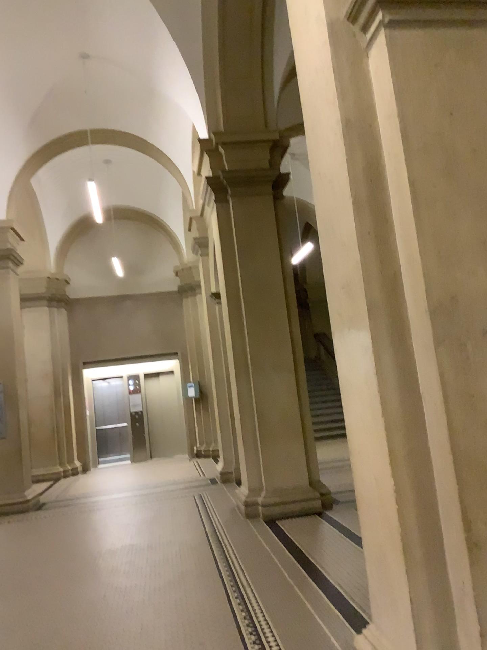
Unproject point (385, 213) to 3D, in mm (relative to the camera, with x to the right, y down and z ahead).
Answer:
(653, -477, 2461)

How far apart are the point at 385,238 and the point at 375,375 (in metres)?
0.62

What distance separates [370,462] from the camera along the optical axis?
255 cm

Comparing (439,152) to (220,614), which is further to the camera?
(220,614)

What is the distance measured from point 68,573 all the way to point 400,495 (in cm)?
350

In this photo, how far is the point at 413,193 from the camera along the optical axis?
2311mm

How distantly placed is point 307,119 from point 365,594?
112 inches

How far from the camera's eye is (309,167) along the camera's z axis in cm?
285

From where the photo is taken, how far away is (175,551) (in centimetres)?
493

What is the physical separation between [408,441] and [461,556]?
476 millimetres

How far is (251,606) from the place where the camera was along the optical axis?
12.3ft

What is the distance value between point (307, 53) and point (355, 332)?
1.44 m

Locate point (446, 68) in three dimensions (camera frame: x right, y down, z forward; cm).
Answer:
(91, -111, 241)

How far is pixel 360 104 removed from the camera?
2.52 meters

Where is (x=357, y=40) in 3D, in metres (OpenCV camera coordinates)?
(0.54, -1.29, 2.52)

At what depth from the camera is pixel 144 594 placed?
414 centimetres

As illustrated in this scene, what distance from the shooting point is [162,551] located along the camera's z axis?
4.97 metres

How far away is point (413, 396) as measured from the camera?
91.1 inches

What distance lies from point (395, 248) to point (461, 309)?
42 cm
